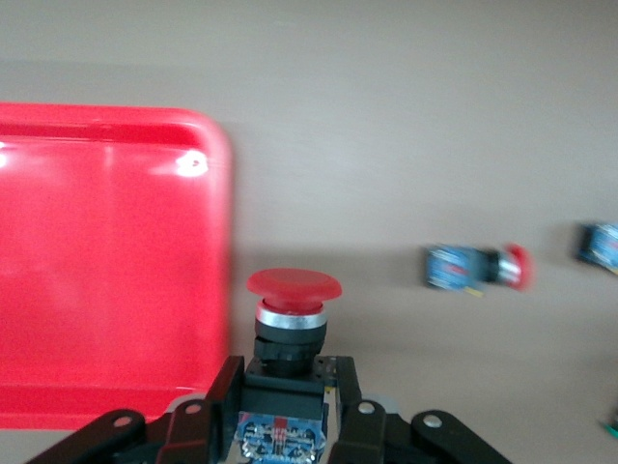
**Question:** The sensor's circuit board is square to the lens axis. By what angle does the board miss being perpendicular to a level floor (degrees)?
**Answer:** 86

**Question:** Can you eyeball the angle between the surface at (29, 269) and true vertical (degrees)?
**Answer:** 90

